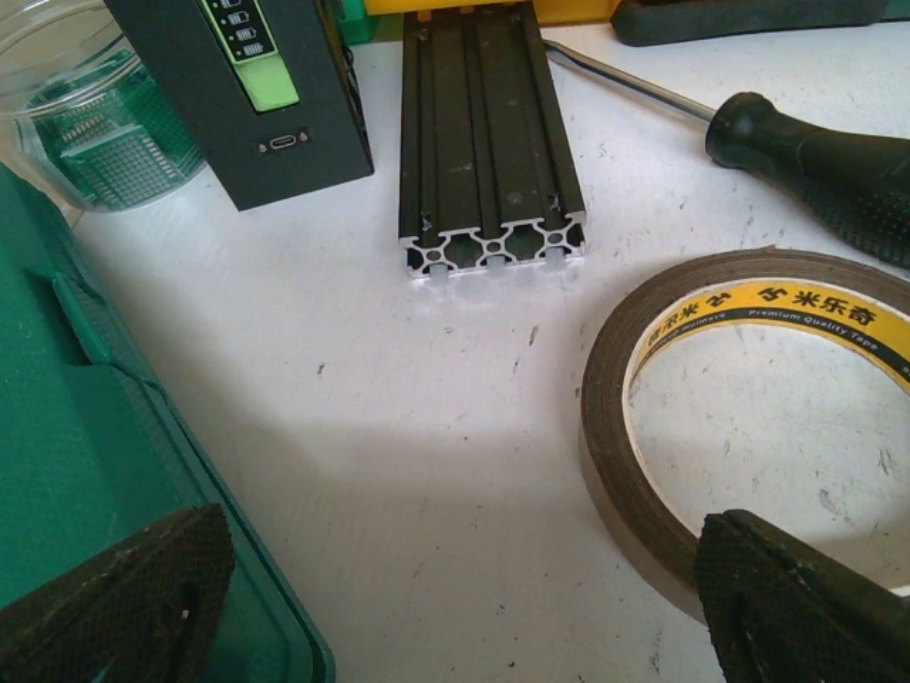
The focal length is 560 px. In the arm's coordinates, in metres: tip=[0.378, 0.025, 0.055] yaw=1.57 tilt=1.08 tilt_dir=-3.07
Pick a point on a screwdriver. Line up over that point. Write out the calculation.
Screwdriver: at (850, 177)
Spot straight below the gripper: (498, 601)
Error right in the image ≈ 0.110 m
Error up in the image ≈ 0.106 m
Image right, in the arm's axes = (cos(yaw), sin(yaw)) = (cos(1.57), sin(1.57)) = (0.001, 1.000)
Image up, in the arm's axes = (-sin(yaw), cos(yaw)) = (-1.000, 0.001)
Move = error right × image right + error up × image up = 0.110 × (0.001, 1.000) + 0.106 × (-1.000, 0.001) = (-0.106, 0.110) m
Goal = tip + move = (0.378, 0.025) + (-0.106, 0.110) = (0.272, 0.135) m
Length of the move = √((-0.106)² + 0.110²) = 0.153 m
Lined up before moving (within 0.02 m)? 0.153 ≥ 0.02, so no
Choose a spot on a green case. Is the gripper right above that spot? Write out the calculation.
Green case: at (103, 458)
Spot straight below the gripper: (498, 601)
Error right in the image ≈ -0.079 m
Error up in the image ≈ 0.022 m
Image right, in the arm's axes = (cos(yaw), sin(yaw)) = (cos(1.57), sin(1.57)) = (0.001, 1.000)
Image up, in the arm's axes = (-sin(yaw), cos(yaw)) = (-1.000, 0.001)
Move = error right × image right + error up × image up = -0.079 × (0.001, 1.000) + 0.022 × (-1.000, 0.001) = (-0.022, -0.079) m
Goal = tip + move = (0.378, 0.025) + (-0.022, -0.079) = (0.356, -0.054) m
Length of the move = √((-0.022)² + (-0.079)²) = 0.082 m
Lined up (within 0.02 m)? 0.082 ≥ 0.02, so no
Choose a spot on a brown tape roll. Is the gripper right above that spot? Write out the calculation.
Brown tape roll: at (855, 305)
Spot straight below the gripper: (498, 601)
Error right in the image ≈ 0.098 m
Error up in the image ≈ 0.065 m
Image right, in the arm's axes = (cos(yaw), sin(yaw)) = (cos(1.57), sin(1.57)) = (0.001, 1.000)
Image up, in the arm's axes = (-sin(yaw), cos(yaw)) = (-1.000, 0.001)
Move = error right × image right + error up × image up = 0.098 × (0.001, 1.000) + 0.065 × (-1.000, 0.001) = (-0.065, 0.098) m
Goal = tip + move = (0.378, 0.025) + (-0.065, 0.098) = (0.313, 0.123) m
Length of the move = √((-0.065)² + 0.098²) = 0.118 m
Lined up (within 0.02 m)? 0.118 ≥ 0.02, so no
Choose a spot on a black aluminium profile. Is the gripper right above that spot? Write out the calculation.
Black aluminium profile: at (491, 191)
Spot straight below the gripper: (498, 601)
Error right in the image ≈ 0.004 m
Error up in the image ≈ 0.124 m
Image right, in the arm's axes = (cos(yaw), sin(yaw)) = (cos(1.57), sin(1.57)) = (0.001, 1.000)
Image up, in the arm's axes = (-sin(yaw), cos(yaw)) = (-1.000, 0.001)
Move = error right × image right + error up × image up = 0.004 × (0.001, 1.000) + 0.124 × (-1.000, 0.001) = (-0.124, 0.004) m
Goal = tip + move = (0.378, 0.025) + (-0.124, 0.004) = (0.254, 0.029) m
Length of the move = √((-0.124)² + 0.004²) = 0.124 m
Lined up (within 0.02 m)? 0.124 ≥ 0.02, so no
